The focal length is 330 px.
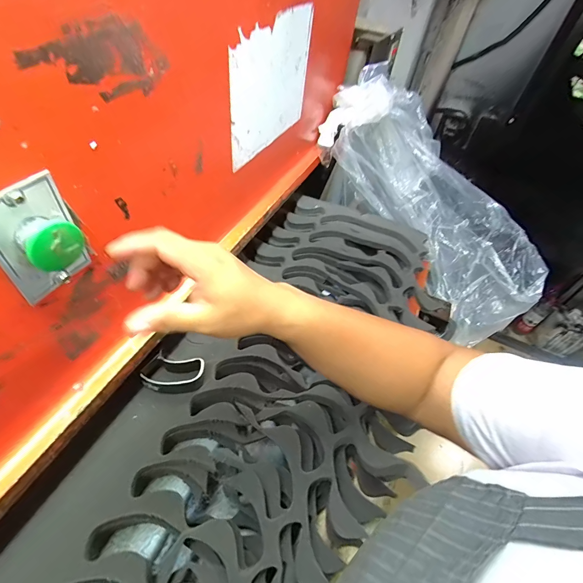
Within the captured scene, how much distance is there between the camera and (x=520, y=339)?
6.498 feet

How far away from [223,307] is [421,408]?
0.24m

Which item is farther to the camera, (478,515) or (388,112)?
(388,112)

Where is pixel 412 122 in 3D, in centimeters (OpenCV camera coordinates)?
(27.6, -38.5, 75.3)

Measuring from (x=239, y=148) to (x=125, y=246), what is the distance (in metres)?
0.28

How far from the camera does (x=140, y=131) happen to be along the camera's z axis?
301mm

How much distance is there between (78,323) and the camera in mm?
322

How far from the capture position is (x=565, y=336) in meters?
1.87

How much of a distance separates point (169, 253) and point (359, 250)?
498mm

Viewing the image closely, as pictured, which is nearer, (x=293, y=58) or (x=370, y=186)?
(x=293, y=58)

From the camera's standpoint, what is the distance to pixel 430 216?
822 millimetres

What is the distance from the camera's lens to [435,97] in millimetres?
1488

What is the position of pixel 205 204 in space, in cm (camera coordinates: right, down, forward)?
(-11.0, -11.1, 42.3)

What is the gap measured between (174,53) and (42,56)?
12.6 cm

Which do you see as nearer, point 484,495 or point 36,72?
point 36,72

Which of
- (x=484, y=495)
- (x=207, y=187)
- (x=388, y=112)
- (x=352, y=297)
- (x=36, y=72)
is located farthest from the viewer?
(x=388, y=112)

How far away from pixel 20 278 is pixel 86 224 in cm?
6.6

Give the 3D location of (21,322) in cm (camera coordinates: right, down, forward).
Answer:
(-21.9, 2.6, 26.8)

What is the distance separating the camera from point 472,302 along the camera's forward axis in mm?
831

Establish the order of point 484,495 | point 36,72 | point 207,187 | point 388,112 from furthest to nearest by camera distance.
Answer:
point 388,112
point 207,187
point 484,495
point 36,72

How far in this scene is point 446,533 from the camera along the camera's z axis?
0.23m

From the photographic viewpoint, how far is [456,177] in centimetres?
80.2

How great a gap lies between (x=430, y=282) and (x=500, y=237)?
8.53 inches
